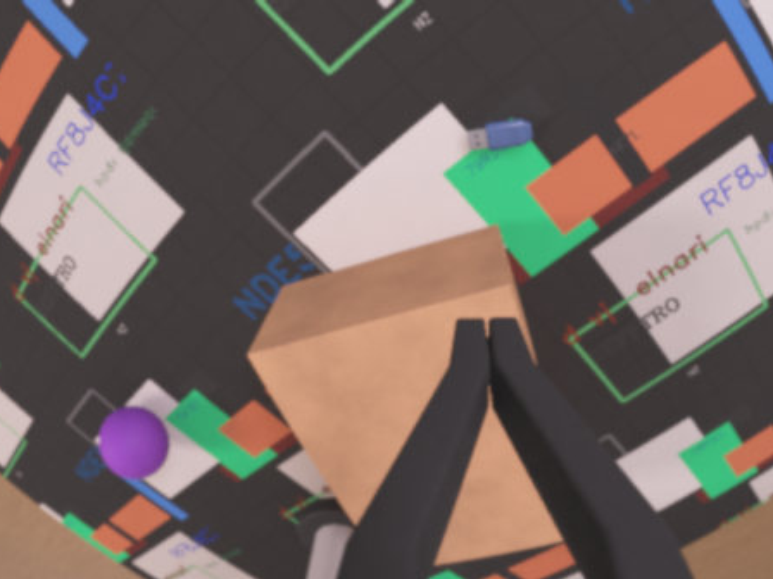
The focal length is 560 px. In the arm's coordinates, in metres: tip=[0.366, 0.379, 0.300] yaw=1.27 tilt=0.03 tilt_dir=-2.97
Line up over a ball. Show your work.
Ball: pixel (133, 442)
Spot straight below the gripper: (464, 142)
Error right in the image ~ -0.277 m
Error up in the image ~ -0.217 m
Image right, in the arm's axes = (cos(yaw), sin(yaw)) = (cos(1.27), sin(1.27)) = (0.296, 0.955)
Image up, in the arm's axes = (-sin(yaw), cos(yaw)) = (-0.955, 0.296)
Move = error right * image right + error up * image up = -0.277 * (0.296, 0.955) + (-0.217) * (-0.955, 0.296) = (0.125, -0.329) m
New position = tip + move = (0.366, 0.379) + (0.125, -0.329) = (0.491, 0.050) m
Length of the move = sqrt(0.125**2 + (-0.329)**2) = 0.352 m
Lined up to begin with (within 0.02 m)? 0.352 >= 0.02, so no
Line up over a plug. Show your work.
Plug: pixel (501, 135)
Spot straight below the gripper: (464, 142)
Error right in the image ~ 0.022 m
Error up in the image ~ 0.007 m
Image right, in the arm's axes = (cos(yaw), sin(yaw)) = (cos(1.27), sin(1.27)) = (0.296, 0.955)
Image up, in the arm's axes = (-sin(yaw), cos(yaw)) = (-0.955, 0.296)
Move = error right * image right + error up * image up = 0.022 * (0.296, 0.955) + 0.007 * (-0.955, 0.296) = (0.000, 0.023) m
New position = tip + move = (0.366, 0.379) + (0.000, 0.023) = (0.366, 0.402) m
Length of the move = sqrt(0.000**2 + 0.023**2) = 0.023 m
Lined up to begin with (within 0.02 m)? 0.023 >= 0.02, so no
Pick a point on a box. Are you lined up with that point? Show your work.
Box: pixel (383, 369)
Spot straight below the gripper: (464, 142)
Error right in the image ~ -0.048 m
Error up in the image ~ -0.110 m
Image right, in the arm's axes = (cos(yaw), sin(yaw)) = (cos(1.27), sin(1.27)) = (0.296, 0.955)
Image up, in the arm's axes = (-sin(yaw), cos(yaw)) = (-0.955, 0.296)
Move = error right * image right + error up * image up = -0.048 * (0.296, 0.955) + (-0.110) * (-0.955, 0.296) = (0.091, -0.078) m
New position = tip + move = (0.366, 0.379) + (0.091, -0.078) = (0.457, 0.301) m
Length of the move = sqrt(0.091**2 + (-0.078)**2) = 0.120 m
Lined up (within 0.02 m)? 0.120 >= 0.02, so no
